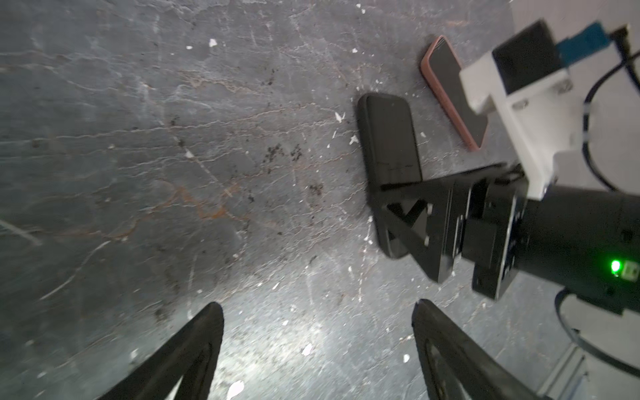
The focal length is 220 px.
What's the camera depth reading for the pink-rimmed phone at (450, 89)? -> 30.0 cm
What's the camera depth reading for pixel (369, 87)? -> 23.5 cm
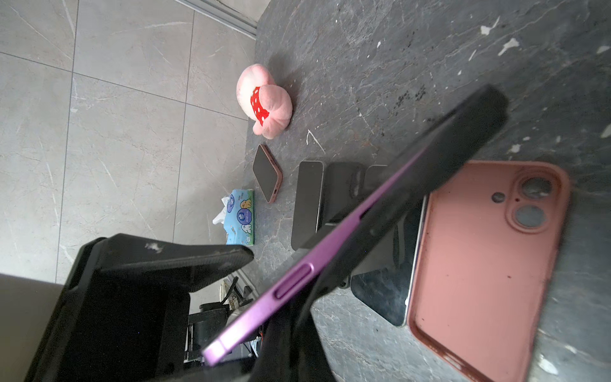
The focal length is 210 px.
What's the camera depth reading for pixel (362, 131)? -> 27.1 cm
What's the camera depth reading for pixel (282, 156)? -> 45.4 cm
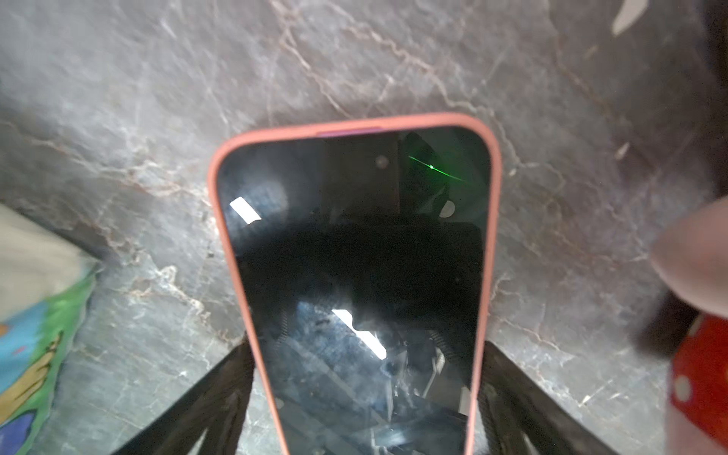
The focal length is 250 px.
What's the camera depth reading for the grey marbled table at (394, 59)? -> 6.6 cm
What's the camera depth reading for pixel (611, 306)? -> 9.4 cm
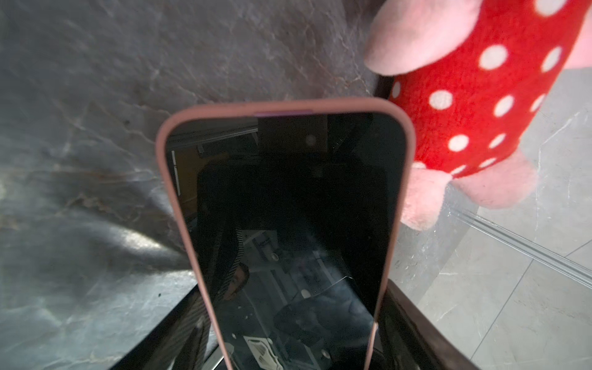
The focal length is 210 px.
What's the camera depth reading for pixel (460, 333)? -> 69.5 cm
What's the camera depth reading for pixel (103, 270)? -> 7.6 cm
